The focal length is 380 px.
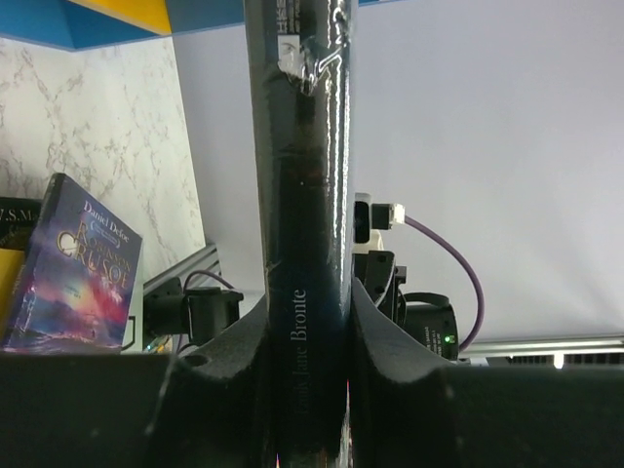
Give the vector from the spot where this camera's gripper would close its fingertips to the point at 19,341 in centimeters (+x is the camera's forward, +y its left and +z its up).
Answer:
(16.9, 25.0, -7.1)

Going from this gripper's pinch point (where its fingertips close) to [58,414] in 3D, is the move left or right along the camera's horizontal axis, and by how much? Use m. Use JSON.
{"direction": "left", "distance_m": 0.020}

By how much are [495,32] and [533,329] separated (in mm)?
624

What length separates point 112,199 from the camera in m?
0.55

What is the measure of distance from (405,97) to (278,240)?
753 mm

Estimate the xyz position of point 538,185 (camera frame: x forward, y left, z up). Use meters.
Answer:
(0.773, -0.451, 0.101)

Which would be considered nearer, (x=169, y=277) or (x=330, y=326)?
(x=330, y=326)

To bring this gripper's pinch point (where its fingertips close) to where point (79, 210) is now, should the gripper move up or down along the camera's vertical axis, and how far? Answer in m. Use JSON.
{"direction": "up", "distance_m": 0.045}

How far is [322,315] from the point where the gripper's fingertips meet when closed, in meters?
0.06

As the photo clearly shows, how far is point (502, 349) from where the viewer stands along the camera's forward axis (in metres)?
0.85

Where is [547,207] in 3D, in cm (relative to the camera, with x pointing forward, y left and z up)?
(78.0, -47.3, 5.8)

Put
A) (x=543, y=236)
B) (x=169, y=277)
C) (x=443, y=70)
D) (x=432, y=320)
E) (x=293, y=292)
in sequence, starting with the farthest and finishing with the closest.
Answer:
1. (x=543, y=236)
2. (x=443, y=70)
3. (x=169, y=277)
4. (x=432, y=320)
5. (x=293, y=292)

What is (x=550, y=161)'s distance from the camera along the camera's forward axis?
0.76m

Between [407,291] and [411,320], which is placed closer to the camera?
[411,320]

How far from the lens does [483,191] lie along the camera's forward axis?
31.04 inches

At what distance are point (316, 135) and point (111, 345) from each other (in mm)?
447

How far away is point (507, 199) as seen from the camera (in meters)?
0.79

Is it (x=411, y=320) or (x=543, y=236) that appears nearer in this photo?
(x=411, y=320)

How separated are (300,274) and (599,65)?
0.88 meters

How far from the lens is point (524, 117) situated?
0.74 m

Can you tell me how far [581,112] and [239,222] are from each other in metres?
0.73

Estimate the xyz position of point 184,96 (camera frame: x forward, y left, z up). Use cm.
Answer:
(81.1, 28.3, 29.7)

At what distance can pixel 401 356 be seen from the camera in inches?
2.96

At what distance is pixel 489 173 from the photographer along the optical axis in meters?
0.78

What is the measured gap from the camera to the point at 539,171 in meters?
0.77

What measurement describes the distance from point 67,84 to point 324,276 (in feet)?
1.76

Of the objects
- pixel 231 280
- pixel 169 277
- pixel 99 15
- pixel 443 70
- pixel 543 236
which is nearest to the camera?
pixel 99 15
